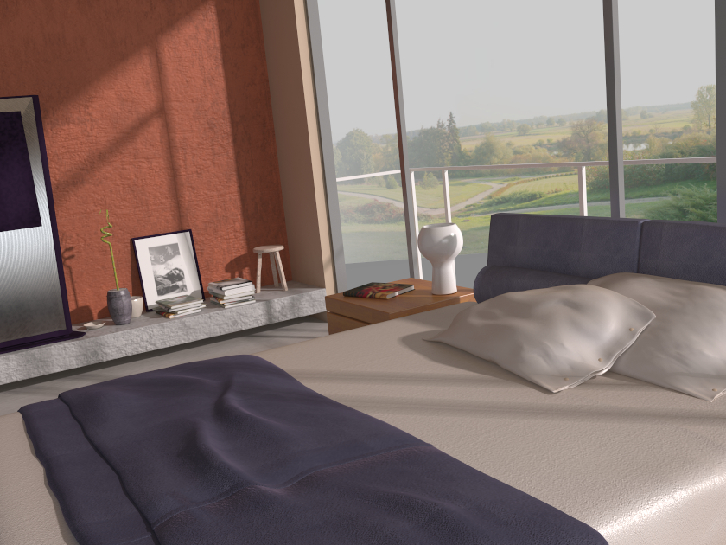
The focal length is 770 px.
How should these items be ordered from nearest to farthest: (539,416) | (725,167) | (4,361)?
(539,416) < (725,167) < (4,361)

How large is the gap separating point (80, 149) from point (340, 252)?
2.02 meters

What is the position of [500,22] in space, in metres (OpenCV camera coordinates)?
(3.77, -6.86, 21.34)

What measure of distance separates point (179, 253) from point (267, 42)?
177cm

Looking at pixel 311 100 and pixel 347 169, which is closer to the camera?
pixel 311 100

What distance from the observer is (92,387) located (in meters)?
2.71

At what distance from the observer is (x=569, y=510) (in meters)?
1.61

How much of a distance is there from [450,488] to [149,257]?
14.4 feet

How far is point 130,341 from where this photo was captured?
510cm

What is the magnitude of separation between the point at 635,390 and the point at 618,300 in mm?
374

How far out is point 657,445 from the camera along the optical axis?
187 cm

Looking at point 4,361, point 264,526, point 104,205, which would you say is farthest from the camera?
point 104,205

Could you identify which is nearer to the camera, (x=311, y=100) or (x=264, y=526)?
(x=264, y=526)

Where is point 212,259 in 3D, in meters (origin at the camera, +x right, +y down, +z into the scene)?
(-1.18, -0.10, 5.95)

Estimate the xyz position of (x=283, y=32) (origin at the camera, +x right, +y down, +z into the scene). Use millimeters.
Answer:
(-595, -1779, 5703)

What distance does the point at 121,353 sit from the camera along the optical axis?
5072 mm

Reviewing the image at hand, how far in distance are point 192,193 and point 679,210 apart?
18752mm

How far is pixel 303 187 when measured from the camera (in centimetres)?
586

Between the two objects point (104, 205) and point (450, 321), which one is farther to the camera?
point (104, 205)

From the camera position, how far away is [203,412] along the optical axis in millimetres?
2301

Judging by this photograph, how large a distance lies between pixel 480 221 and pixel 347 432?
20.7 metres

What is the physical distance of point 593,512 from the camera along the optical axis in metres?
1.60

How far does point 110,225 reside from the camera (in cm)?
516
